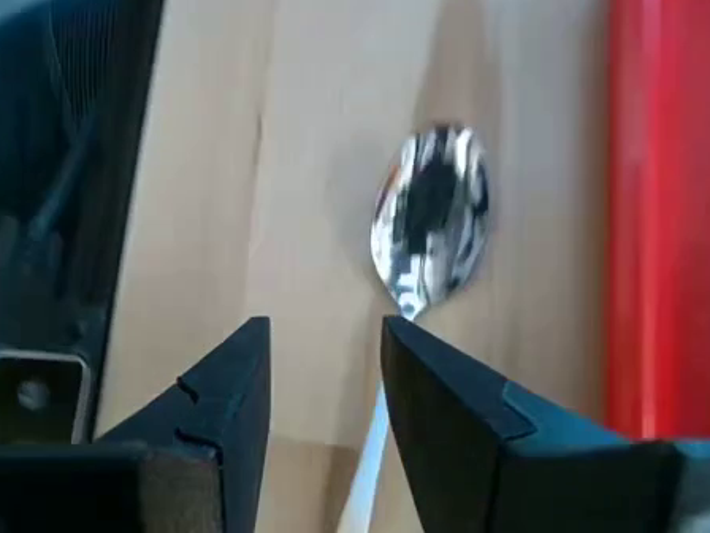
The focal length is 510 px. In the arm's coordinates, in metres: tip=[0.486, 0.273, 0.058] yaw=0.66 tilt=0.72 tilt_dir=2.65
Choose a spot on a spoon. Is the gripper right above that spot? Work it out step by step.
Spoon: pixel (430, 221)
Going straight down, the gripper lands at: (379, 357)
Gap right in the picture ≈ 0.019 m
Gap up in the picture ≈ 0.044 m
Picture right, in the arm's axes = (cos(yaw), sin(yaw)) = (cos(0.66), sin(0.66)) = (0.790, 0.613)
Picture up, in the arm's axes = (-sin(yaw), cos(yaw)) = (-0.613, 0.790)
Move = gap right × picture right + gap up × picture up = 0.019 × (0.790, 0.613) + 0.044 × (-0.613, 0.790) = (-0.012, 0.046) m
Target = tip + move = (0.486, 0.273) + (-0.012, 0.046) = (0.474, 0.319) m
Distance to move = √((-0.012)² + 0.046²) = 0.048 m
Lined up (within 0.02 m)? 0.048 ≥ 0.02, so no
